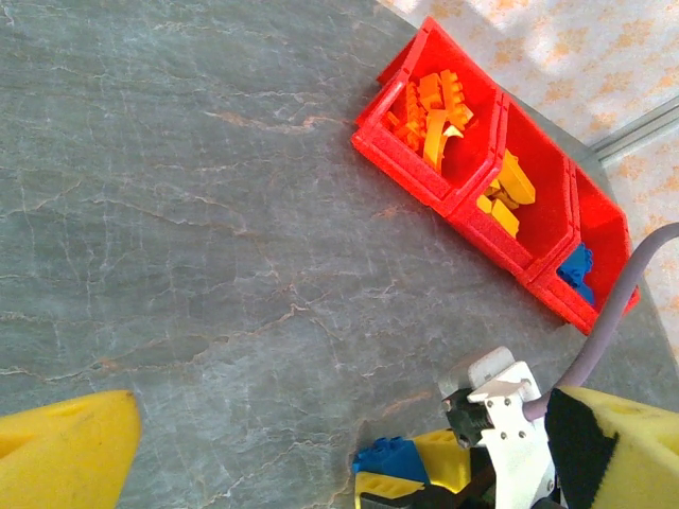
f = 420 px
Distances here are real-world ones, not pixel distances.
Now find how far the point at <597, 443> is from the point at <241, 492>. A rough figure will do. 215 mm.
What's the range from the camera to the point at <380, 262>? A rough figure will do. 369 mm.
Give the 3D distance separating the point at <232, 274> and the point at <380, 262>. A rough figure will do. 138 mm.
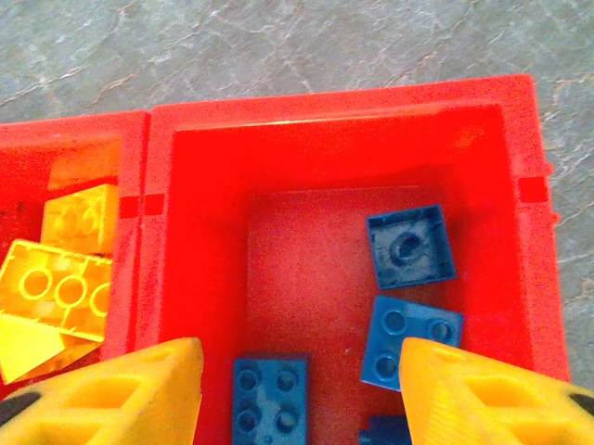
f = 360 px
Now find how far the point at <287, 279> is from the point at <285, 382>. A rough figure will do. 48 mm.
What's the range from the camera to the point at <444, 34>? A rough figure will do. 193 mm.
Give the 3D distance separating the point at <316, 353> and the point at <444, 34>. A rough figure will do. 179 mm.
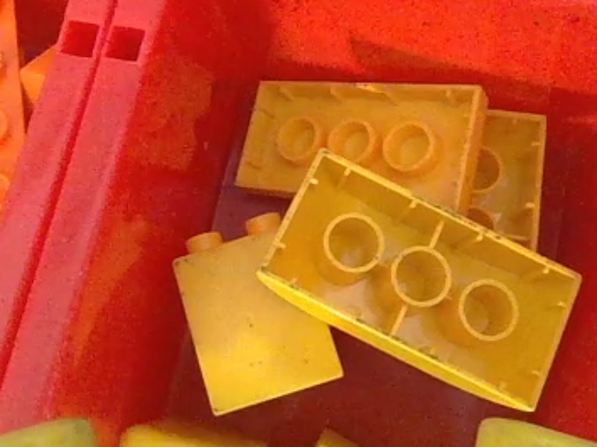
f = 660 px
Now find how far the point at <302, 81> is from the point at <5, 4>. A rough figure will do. 76 mm.
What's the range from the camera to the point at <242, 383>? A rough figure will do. 153 mm.
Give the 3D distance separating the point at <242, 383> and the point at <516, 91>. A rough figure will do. 96 mm.
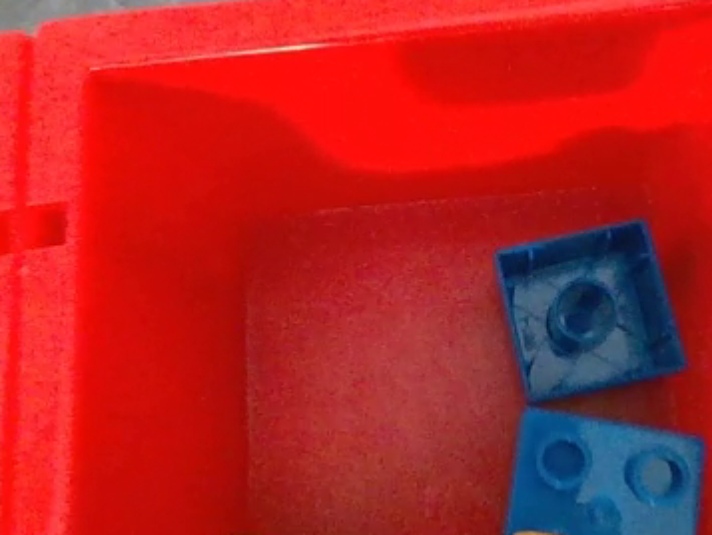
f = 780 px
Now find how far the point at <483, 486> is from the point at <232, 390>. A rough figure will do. 60 mm.
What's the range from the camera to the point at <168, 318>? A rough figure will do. 144 mm.
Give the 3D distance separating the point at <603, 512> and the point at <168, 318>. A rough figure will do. 84 mm.
